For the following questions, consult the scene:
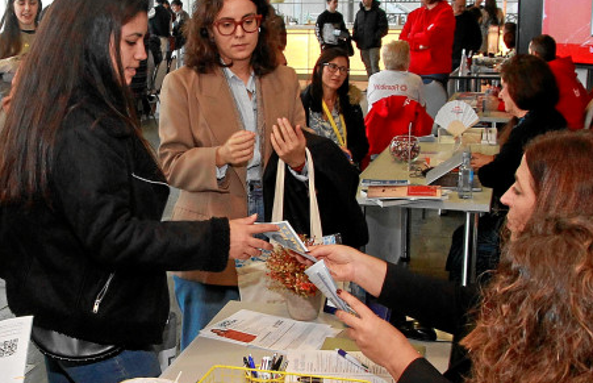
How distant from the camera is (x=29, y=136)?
1.92 meters

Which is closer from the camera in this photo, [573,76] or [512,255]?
[512,255]

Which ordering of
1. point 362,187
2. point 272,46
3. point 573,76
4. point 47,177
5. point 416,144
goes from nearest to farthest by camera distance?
1. point 47,177
2. point 272,46
3. point 362,187
4. point 416,144
5. point 573,76

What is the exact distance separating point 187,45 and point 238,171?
0.47 metres

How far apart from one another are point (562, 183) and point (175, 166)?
1307mm

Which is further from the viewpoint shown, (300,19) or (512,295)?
(300,19)

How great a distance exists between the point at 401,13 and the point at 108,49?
67.4 ft

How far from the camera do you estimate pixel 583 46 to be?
25.3 ft

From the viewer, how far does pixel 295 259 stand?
2.20 meters

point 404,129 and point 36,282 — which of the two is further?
point 404,129

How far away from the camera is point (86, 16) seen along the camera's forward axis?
6.44ft

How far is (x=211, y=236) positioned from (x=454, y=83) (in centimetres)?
1105

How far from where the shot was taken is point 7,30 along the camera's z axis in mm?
5692

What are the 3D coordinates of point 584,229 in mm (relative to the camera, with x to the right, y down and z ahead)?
(340, 46, 1088)

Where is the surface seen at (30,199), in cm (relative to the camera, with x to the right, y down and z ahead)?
(-61, 2, 195)

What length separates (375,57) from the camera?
1554 centimetres

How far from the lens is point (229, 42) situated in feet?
9.62

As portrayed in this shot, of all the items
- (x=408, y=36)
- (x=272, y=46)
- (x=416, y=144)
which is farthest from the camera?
(x=408, y=36)

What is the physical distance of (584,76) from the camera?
11040 mm

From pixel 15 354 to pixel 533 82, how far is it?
3.81m

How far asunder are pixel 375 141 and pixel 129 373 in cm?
437

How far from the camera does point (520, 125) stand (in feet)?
15.9

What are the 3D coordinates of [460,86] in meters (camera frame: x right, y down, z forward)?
(2.28, -1.47, 12.68)
